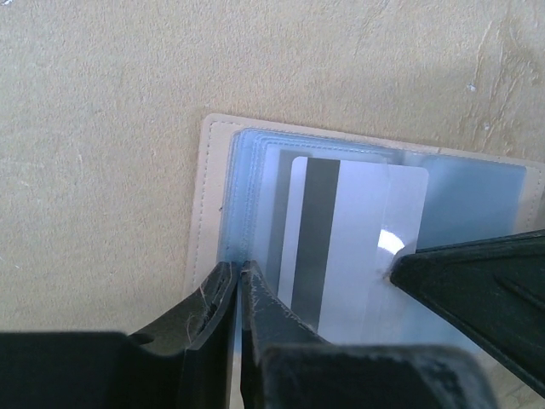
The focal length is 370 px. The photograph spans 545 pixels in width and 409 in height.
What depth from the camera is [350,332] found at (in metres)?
0.168

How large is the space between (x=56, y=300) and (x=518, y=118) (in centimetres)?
22.1

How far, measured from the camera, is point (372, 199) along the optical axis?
0.525 ft

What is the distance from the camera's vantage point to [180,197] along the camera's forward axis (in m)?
0.150

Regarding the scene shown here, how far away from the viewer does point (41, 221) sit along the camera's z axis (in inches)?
5.55

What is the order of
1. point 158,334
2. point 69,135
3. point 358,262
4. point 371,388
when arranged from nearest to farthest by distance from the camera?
point 371,388, point 158,334, point 69,135, point 358,262

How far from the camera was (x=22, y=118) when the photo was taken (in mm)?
135

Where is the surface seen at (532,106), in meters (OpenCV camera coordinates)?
(0.122, -0.046, 0.176)

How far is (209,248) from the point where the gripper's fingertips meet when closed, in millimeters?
15

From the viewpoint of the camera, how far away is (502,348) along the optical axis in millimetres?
128

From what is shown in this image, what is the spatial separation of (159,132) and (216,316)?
0.285 feet

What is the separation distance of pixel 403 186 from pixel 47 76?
0.151m

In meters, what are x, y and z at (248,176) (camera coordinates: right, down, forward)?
(-0.010, -0.011, 0.148)

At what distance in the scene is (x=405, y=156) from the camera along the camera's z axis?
16.2cm

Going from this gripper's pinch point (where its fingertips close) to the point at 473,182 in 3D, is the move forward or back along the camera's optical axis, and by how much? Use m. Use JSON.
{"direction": "forward", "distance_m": 0.024}

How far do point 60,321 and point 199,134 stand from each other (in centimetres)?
9.7

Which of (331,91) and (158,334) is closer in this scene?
(158,334)

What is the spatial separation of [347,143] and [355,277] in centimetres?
5.9

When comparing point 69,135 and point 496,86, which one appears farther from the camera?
point 496,86

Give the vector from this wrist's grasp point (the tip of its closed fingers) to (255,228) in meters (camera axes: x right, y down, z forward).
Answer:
(0.007, -0.016, 0.004)

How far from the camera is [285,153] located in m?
0.149

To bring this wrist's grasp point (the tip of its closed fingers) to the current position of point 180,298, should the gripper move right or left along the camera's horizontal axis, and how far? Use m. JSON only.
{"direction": "left", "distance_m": 0.026}

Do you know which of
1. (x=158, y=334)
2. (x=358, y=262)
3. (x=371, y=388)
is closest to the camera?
(x=371, y=388)

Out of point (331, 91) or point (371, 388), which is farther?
point (331, 91)

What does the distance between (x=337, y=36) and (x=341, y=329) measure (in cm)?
12.7

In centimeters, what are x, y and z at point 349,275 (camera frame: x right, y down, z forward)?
(3.4, 3.1, 16.3)

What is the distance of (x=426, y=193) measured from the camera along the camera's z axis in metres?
0.167
